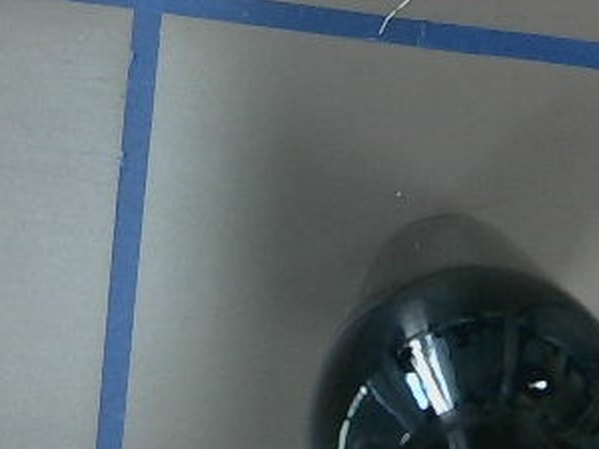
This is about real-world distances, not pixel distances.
**Question:** Can you measure the point at (402,132) to the point at (398,350)? Tell me briefly.
**Answer:** 15.9 cm or so.

**Question:** Can you measure the point at (454,378) to the point at (70,242)? Tell me briefly.
**Answer:** 21.2 cm or so.

**Question:** Can you measure the point at (346,186) to the point at (486,164)? Tell me briefly.
**Answer:** 5.4 cm or so.

**Question:** What depth would a depth sensor at the camera report for the point at (70,242)? Tell me briefly.
**Answer:** It's 36.3 cm away.

**Question:** So which is further, the point at (398,350) or the point at (346,186)? Tell me briefly.
**Answer:** The point at (346,186) sits farther back.

**Question:** Could you estimate how far the point at (454,378) is from the camera? Tell me briefly.
**Answer:** Its depth is about 18.8 cm.

**Question:** Quick one: depth of the point at (402,132)? Tell me briefly.
**Answer:** That's 34.4 cm.

**Question:** Work out how far the point at (486,164) is from the camera's viewpoint. Tell me briefly.
**Answer:** It's 34.5 cm away.

